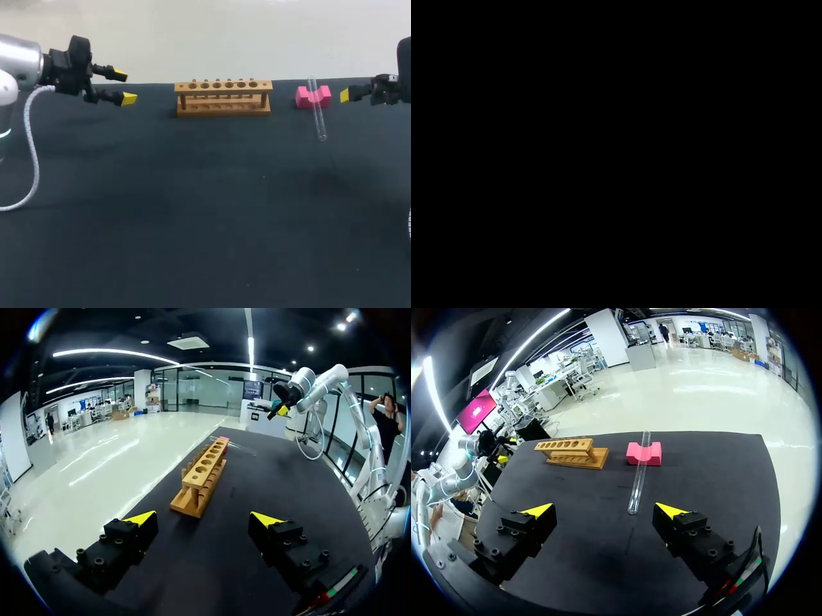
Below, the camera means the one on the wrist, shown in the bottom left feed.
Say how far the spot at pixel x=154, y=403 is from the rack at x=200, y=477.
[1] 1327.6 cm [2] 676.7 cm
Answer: [2]
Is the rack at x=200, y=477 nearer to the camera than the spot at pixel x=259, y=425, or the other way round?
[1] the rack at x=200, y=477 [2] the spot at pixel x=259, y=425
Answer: [1]
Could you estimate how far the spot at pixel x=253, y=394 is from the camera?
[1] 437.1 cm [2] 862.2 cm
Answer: [1]
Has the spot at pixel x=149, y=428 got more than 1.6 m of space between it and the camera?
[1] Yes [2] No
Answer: [1]
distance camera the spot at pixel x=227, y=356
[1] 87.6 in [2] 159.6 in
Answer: [2]
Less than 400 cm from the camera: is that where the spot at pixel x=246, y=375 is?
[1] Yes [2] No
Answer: [2]
